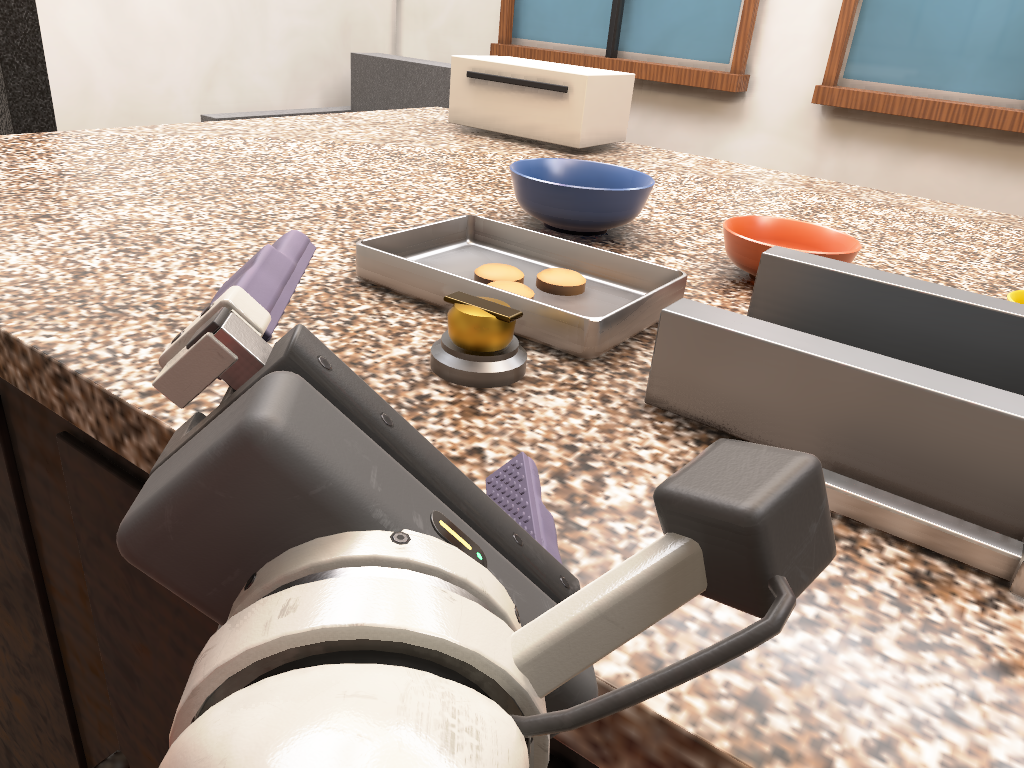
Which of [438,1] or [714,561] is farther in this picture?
[438,1]

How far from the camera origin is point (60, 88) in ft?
8.637

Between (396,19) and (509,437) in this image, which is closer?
(509,437)

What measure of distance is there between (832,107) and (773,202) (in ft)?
6.802

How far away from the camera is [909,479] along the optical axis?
0.376 m

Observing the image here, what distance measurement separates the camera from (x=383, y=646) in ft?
0.443

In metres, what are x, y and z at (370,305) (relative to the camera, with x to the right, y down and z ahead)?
(-0.103, -0.057, 0.555)

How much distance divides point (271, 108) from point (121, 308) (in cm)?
316.3

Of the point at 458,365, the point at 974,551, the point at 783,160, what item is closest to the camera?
the point at 974,551

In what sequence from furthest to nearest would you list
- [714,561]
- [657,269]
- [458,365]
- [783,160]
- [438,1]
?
[438,1], [783,160], [657,269], [458,365], [714,561]

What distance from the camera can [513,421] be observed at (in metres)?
0.419

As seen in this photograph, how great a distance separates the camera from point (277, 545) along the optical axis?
154 millimetres

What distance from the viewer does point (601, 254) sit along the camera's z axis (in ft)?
2.073

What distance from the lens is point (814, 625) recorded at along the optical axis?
295mm

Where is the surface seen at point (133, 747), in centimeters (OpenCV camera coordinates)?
(-33.3, 31.9, 67.1)

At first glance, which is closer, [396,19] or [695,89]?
[695,89]

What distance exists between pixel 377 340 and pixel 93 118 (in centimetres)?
282.0

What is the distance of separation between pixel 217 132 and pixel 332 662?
1148mm

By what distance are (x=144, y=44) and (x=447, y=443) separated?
304.3 cm

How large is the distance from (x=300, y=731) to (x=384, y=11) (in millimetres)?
4072

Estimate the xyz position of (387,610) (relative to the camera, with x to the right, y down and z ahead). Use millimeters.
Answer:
(-21, 39, 130)

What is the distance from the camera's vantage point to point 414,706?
0.111m

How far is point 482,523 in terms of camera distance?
19.5 centimetres
